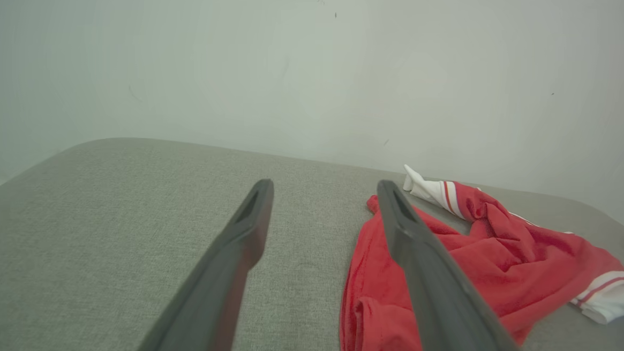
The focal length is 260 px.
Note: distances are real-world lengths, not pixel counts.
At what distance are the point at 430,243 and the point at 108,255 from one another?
260 mm

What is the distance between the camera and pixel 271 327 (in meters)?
0.188

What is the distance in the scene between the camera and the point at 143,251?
22.7 cm

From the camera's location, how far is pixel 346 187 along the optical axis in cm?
38.2

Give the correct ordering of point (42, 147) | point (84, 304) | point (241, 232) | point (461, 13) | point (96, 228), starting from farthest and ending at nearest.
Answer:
1. point (42, 147)
2. point (461, 13)
3. point (96, 228)
4. point (84, 304)
5. point (241, 232)

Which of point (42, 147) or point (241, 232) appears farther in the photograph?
point (42, 147)

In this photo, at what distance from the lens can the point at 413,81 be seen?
587mm

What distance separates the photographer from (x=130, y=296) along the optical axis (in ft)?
0.630

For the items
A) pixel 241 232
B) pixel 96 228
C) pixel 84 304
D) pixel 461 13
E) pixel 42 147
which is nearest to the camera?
pixel 241 232

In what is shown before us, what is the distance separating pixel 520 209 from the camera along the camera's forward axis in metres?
0.428

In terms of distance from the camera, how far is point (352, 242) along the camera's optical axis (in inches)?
10.82

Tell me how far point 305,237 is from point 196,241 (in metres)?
0.106

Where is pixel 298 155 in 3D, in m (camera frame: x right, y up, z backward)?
(-0.033, 0.049, -0.654)

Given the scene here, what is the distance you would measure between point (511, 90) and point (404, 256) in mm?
732

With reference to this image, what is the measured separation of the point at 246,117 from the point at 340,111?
21.9 cm

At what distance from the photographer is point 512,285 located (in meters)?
0.231

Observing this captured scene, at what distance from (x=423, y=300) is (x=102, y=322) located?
217mm

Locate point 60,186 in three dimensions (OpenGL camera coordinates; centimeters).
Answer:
(-29.3, -1.3, -29.5)

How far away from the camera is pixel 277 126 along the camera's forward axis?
0.618 metres

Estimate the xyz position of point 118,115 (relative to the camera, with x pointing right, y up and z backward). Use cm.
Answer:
(-43.8, 13.6, -58.5)

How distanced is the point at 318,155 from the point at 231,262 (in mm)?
591

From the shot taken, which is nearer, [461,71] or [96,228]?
[96,228]

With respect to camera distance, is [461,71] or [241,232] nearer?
[241,232]
